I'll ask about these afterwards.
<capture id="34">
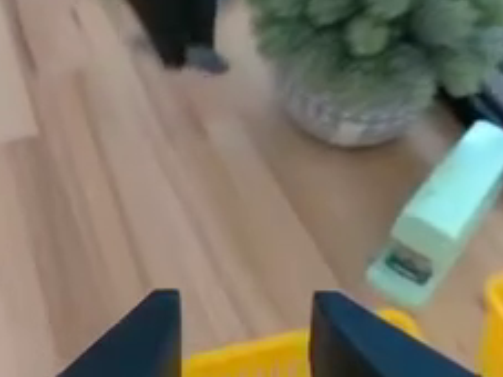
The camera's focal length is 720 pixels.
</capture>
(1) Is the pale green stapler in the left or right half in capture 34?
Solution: right
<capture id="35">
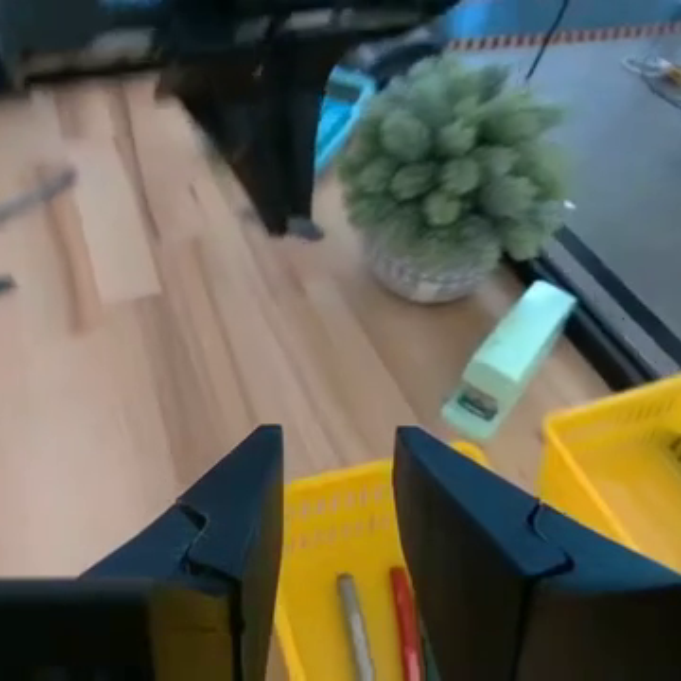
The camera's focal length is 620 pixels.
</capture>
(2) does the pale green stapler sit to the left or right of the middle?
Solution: right
